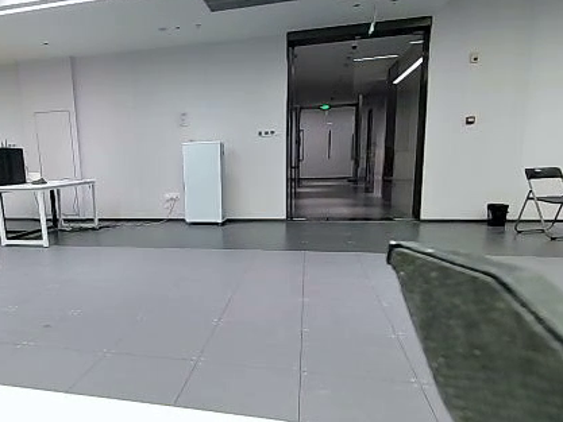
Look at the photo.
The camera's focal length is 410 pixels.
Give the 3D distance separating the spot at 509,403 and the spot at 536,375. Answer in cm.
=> 0.8cm.
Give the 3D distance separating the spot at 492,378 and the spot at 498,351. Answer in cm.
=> 0.6cm.
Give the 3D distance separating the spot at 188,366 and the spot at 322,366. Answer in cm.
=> 56.9cm.
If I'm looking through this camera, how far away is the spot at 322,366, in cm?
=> 169.7cm.
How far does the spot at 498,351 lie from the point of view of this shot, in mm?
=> 75mm.
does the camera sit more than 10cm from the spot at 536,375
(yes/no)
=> No.
